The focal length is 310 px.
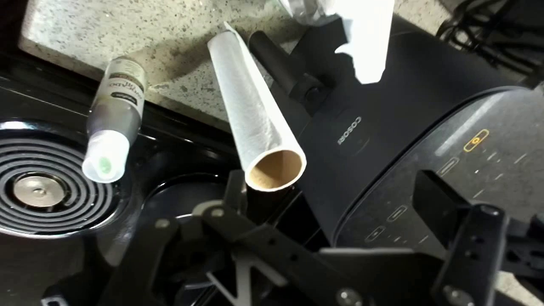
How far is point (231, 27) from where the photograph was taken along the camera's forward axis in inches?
17.45

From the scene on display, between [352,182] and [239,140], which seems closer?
[239,140]

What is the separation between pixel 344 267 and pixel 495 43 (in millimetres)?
549

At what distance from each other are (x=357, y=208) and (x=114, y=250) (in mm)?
497

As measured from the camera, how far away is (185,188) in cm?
49.2

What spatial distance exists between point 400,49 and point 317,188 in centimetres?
17.4

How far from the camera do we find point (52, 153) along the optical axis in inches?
16.77

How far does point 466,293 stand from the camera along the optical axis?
0.070 meters

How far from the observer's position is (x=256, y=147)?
0.242m

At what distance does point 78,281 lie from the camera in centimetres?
61.3

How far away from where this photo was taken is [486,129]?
26.3 centimetres

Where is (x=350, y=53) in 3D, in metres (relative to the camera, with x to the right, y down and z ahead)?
(0.057, -0.075, 0.234)

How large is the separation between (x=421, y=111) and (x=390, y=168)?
55 millimetres

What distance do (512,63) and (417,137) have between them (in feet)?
1.106

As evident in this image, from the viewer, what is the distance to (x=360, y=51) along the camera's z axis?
8.64 inches

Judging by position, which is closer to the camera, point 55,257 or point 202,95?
point 202,95

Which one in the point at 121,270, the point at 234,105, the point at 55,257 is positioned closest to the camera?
the point at 121,270

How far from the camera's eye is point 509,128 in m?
0.266

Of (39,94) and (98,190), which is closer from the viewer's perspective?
(39,94)

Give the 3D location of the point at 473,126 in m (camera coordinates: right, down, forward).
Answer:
(0.166, -0.022, 0.259)

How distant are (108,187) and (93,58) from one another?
7.49 inches

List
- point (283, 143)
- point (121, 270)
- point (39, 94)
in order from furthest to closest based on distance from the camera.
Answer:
1. point (39, 94)
2. point (283, 143)
3. point (121, 270)

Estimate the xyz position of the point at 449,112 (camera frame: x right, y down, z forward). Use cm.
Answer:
(14.2, -3.3, 25.2)
